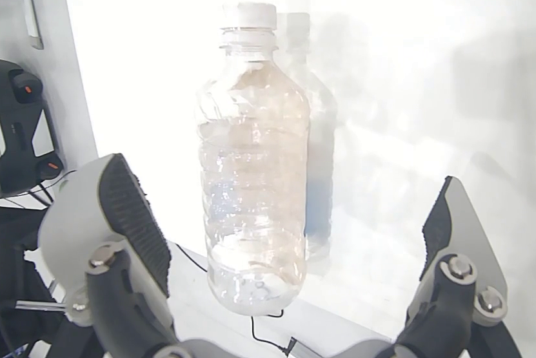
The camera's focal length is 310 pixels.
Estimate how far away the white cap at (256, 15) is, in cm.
15.5
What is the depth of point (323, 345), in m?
1.154
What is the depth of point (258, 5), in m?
0.146
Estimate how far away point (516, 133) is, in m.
0.142
